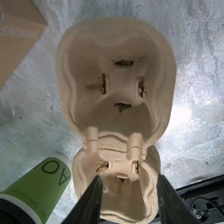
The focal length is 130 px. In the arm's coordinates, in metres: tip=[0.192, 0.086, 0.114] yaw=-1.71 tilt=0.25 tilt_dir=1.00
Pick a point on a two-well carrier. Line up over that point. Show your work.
Two-well carrier: pixel (165, 81)
Where the gripper would land: (134, 155)
Error right in the image ≈ 0.022 m
Error up in the image ≈ 0.065 m
Image right, in the arm's axes = (cos(yaw), sin(yaw)) = (cos(-1.71), sin(-1.71)) = (-0.139, -0.990)
Image up, in the arm's axes = (-sin(yaw), cos(yaw)) = (0.990, -0.139)
Move = error right × image right + error up × image up = 0.022 × (-0.139, -0.990) + 0.065 × (0.990, -0.139) = (0.061, -0.031) m
Target = tip + move = (0.192, 0.086) + (0.061, -0.031) = (0.253, 0.055) m
Distance to move = √(0.061² + (-0.031)²) = 0.068 m
Lined up to begin with (within 0.02 m)? 0.068 ≥ 0.02, so no
